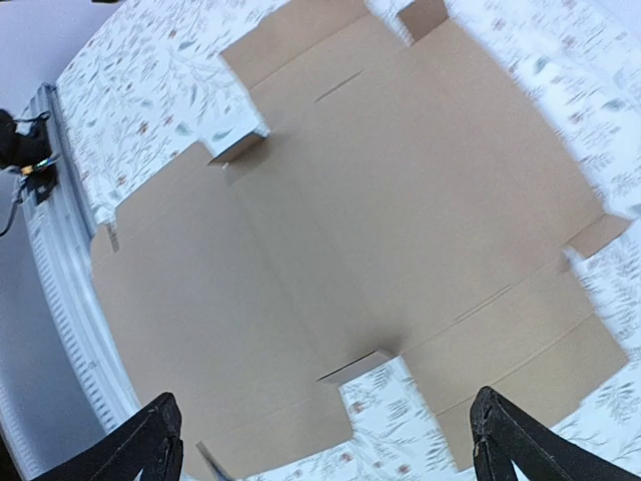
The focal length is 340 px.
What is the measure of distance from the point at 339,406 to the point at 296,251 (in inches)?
6.06

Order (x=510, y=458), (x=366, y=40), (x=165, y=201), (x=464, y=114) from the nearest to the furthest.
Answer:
(x=510, y=458) < (x=464, y=114) < (x=366, y=40) < (x=165, y=201)

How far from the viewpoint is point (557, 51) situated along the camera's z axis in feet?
0.929

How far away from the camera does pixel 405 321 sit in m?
0.292

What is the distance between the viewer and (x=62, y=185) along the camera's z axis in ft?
1.448

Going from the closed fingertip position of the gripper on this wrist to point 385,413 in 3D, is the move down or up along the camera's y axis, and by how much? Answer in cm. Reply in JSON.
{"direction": "down", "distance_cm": 10.8}

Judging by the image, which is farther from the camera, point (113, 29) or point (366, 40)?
point (113, 29)

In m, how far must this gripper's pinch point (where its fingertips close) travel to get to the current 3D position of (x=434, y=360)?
0.219

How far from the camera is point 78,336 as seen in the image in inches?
15.34

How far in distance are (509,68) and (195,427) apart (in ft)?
1.712

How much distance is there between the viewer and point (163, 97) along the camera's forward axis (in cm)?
40.3

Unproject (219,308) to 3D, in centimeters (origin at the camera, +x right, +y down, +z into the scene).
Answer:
(-10.5, 7.2, 33.7)

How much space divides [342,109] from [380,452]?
342 millimetres

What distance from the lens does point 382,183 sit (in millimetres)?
314

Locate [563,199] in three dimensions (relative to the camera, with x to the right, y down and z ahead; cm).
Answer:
(22.9, -3.7, 26.8)

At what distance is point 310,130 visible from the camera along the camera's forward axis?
0.340m

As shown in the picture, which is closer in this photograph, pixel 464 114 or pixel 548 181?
pixel 548 181

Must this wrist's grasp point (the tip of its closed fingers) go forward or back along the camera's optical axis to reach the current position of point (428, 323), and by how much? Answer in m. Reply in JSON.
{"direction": "forward", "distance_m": 0.194}

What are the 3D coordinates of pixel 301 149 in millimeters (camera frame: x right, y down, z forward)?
(-20, -90, 339)

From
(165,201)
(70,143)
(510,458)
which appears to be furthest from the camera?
(70,143)

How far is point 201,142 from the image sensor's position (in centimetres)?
37.3

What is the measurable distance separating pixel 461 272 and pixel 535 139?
15.3 centimetres

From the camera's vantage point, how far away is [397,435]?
278 millimetres

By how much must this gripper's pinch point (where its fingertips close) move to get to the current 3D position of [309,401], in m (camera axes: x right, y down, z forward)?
(-0.013, 0.103, 0.209)

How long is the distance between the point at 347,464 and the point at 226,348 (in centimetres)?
17.0

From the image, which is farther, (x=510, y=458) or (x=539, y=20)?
(x=539, y=20)

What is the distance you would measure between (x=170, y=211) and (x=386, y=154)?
0.812 ft
